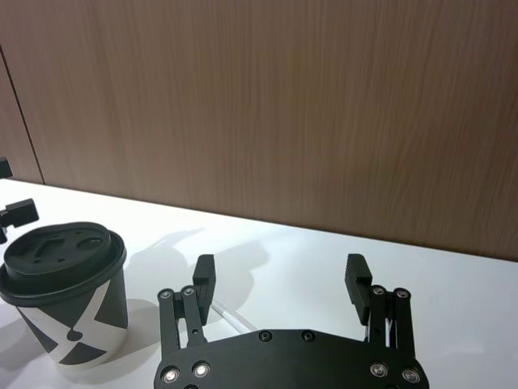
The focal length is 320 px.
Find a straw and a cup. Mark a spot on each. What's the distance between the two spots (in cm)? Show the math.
Straw: at (228, 316), depth ≈ 31.9 cm
Cup: at (69, 301), depth ≈ 22.3 cm
Gap across the image ≈ 11.4 cm
Depth gap = 31.9 − 22.3 = 9.6 cm
Total distance = √(gap across the image² + depth gap²) = √(11.4² + 9.6²) = 14.9 cm
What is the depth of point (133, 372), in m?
0.265
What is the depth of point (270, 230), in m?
0.460
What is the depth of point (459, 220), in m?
0.390
